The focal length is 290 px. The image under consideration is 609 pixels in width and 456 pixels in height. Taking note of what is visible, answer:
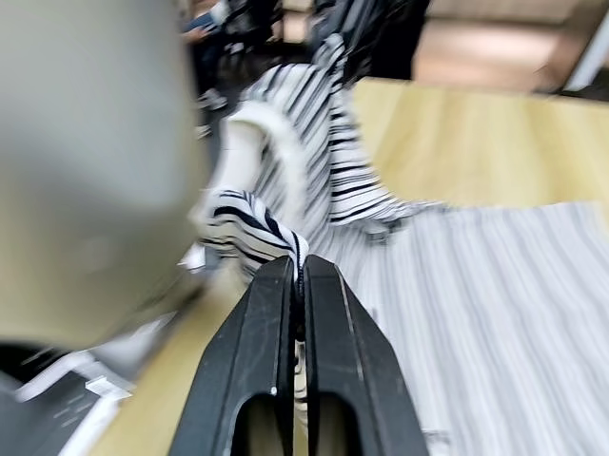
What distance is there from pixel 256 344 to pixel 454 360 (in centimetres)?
21.0

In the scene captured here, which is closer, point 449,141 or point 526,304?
point 526,304

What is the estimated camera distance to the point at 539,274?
0.271 metres

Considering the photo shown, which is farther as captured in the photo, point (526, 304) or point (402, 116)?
point (402, 116)

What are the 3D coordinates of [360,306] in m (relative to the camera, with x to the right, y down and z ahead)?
(0.013, 0.015, 0.069)

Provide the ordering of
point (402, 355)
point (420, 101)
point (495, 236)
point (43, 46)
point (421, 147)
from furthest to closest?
1. point (420, 101)
2. point (421, 147)
3. point (495, 236)
4. point (402, 355)
5. point (43, 46)

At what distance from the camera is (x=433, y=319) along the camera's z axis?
0.242 m

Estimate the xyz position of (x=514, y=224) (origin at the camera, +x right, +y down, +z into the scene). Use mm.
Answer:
(230, -22, 317)

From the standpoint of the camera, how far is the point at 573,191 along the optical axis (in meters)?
0.353

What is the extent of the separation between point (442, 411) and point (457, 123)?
456 mm

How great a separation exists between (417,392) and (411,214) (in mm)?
193

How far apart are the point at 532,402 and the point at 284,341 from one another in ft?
0.742

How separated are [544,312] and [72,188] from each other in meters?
0.338

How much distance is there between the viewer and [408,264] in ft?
0.926

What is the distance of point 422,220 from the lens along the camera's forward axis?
1.063 ft

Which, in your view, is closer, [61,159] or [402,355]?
[61,159]

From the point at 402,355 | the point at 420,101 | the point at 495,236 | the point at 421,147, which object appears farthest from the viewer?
the point at 420,101

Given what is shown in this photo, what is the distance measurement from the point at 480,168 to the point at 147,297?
0.421 meters

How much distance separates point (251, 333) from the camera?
2.50 inches

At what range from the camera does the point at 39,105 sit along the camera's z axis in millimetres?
118

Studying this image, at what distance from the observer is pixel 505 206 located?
0.338 meters

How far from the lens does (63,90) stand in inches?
4.88

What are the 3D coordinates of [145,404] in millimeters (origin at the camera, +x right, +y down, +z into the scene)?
(-111, 112, 202)
